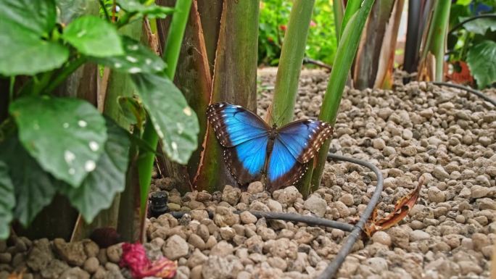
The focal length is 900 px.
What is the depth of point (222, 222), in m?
0.836
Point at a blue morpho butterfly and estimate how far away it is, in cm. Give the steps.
Location: (265, 145)
Edges: (214, 130), (312, 156)
Size in pixels = sqrt((312 - 214)**2 + (156 - 130)**2) = 101 px
True size ~ 10.4 cm
Distance from the camera = focal length * true size / size in pixels = 900 * 10.4 / 101 = 92.7 cm
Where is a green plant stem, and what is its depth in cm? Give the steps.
Location: (65, 74)
Edges: (45, 92), (83, 56)
Size in pixels = sqrt((83 - 45)**2 + (92 - 56)**2) = 52 px
True size ~ 4.0 cm
Distance from the camera = focal length * true size / size in pixels = 900 * 4.0 / 52 = 69.2 cm
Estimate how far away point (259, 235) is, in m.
0.824
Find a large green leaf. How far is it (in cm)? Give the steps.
Location: (103, 175)
Edges: (83, 216), (125, 131)
Size in pixels = sqrt((125 - 83)**2 + (216 - 131)**2) = 95 px
True size ~ 7.0 cm
Distance from the camera = focal length * true size / size in pixels = 900 * 7.0 / 95 = 66.3 cm
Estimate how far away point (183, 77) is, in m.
0.897
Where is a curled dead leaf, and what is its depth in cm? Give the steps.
Location: (396, 213)
Edges: (366, 234), (423, 180)
Size in pixels = sqrt((423 - 366)**2 + (234 - 180)**2) = 79 px
True size ~ 7.6 cm
Distance from the camera = focal length * true size / size in pixels = 900 * 7.6 / 79 = 86.6 cm
